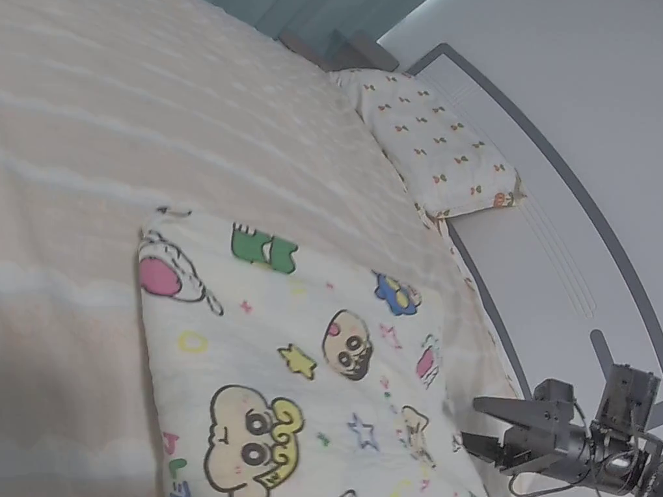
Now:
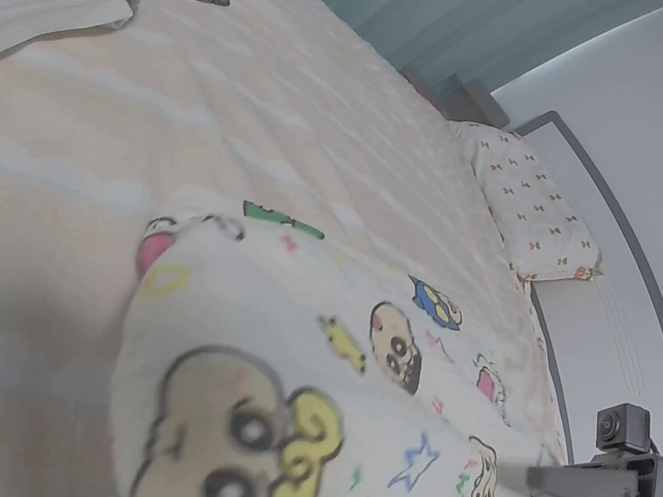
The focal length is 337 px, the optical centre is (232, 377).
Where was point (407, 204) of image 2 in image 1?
[165, 126]
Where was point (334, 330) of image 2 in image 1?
moved
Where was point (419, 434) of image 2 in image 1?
moved
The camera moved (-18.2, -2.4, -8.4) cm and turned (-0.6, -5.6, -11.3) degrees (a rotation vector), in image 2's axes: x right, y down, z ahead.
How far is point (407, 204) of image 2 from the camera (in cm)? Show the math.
In image 1: (165, 126)
Lens distortion: too large to triangulate
Depth by eye ≈ 31.9 cm
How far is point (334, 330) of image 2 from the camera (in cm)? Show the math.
In image 1: it moved, so can't triangulate
Depth by eye ≈ 10.4 cm
